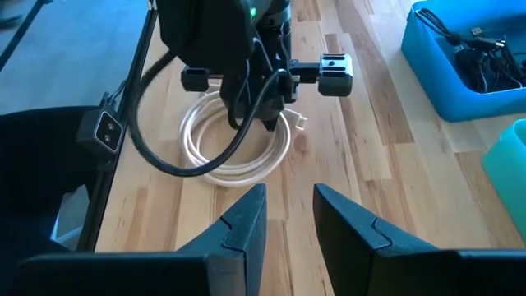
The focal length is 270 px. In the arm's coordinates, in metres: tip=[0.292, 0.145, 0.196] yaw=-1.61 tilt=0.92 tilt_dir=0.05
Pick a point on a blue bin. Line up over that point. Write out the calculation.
Blue bin: pixel (461, 105)
Spot straight below the gripper: (298, 267)
Offset right in the image ≈ 0.216 m
Offset up in the image ≈ 0.184 m
Image right, in the arm's axes = (cos(yaw), sin(yaw)) = (cos(-1.61), sin(-1.61)) = (-0.039, -0.999)
Image up, in the arm's axes = (-sin(yaw), cos(yaw)) = (0.999, -0.039)
Move = offset right × image right + offset up × image up = 0.216 × (-0.039, -0.999) + 0.184 × (0.999, -0.039) = (0.175, -0.223) m
Goal = tip + move = (0.292, 0.145) + (0.175, -0.223) = (0.467, -0.078) m
Distance to move = √(0.175² + (-0.223)²) = 0.283 m
Already lined up (within 0.02 m)? 0.283 ≥ 0.02, so no
